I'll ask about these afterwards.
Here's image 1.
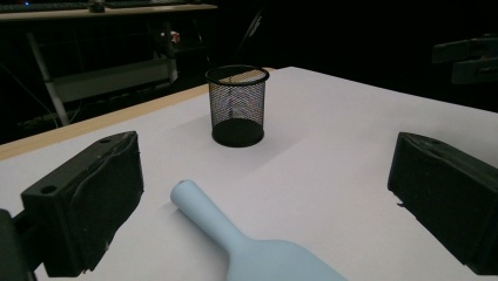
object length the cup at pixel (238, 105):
5.0 inches
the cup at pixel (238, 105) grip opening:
3.0 inches
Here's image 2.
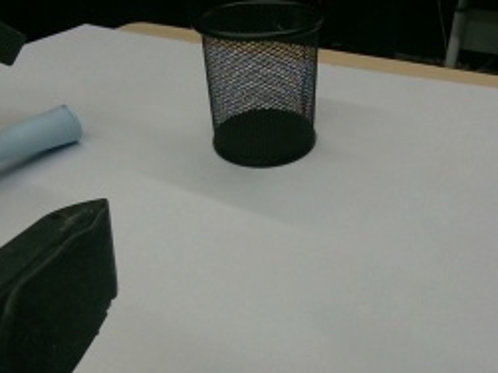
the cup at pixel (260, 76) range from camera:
11.0 inches
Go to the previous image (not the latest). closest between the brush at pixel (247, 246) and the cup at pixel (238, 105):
the brush
